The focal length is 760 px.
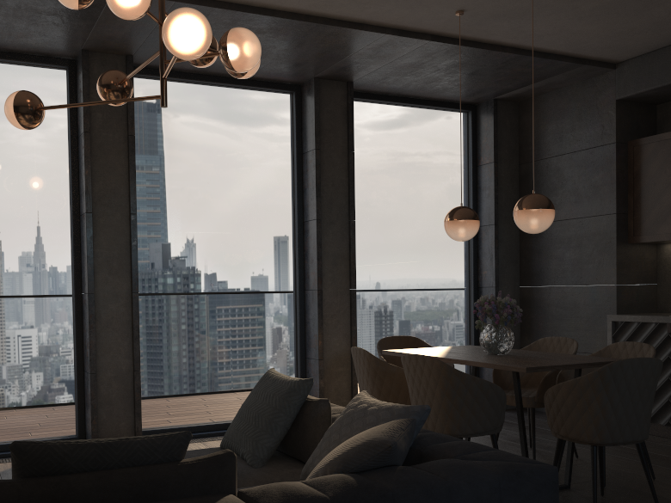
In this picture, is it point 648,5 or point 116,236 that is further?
point 116,236

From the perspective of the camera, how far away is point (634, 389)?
381 cm

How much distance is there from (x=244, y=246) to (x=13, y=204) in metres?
1.87

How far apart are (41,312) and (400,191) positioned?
3416 mm

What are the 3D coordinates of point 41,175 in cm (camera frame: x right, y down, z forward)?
(-224, -57, 578)

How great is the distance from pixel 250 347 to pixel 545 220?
2.96 meters

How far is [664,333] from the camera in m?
5.98

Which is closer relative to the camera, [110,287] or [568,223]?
[110,287]

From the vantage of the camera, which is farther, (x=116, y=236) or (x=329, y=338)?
(x=329, y=338)

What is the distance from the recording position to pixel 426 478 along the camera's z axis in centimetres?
240

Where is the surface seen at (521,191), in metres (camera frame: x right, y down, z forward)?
(1.82, -0.58, 7.57)

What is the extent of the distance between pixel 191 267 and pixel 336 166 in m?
1.54

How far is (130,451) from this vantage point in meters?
2.20

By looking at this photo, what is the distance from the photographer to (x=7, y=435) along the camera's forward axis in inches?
218

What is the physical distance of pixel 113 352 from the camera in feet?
18.7

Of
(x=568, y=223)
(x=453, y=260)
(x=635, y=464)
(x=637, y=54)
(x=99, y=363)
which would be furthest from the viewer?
(x=453, y=260)

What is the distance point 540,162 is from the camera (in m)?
7.35

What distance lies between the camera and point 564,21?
553 centimetres

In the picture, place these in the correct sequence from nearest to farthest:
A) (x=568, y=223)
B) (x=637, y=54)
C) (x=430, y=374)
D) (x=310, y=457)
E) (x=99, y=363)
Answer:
(x=310, y=457) < (x=430, y=374) < (x=99, y=363) < (x=637, y=54) < (x=568, y=223)

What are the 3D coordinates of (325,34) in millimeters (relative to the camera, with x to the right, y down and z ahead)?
(-74, -1527, 5531)

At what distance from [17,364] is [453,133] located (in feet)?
14.9

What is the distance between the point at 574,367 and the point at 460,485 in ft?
6.53

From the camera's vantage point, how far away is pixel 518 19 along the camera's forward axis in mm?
5476
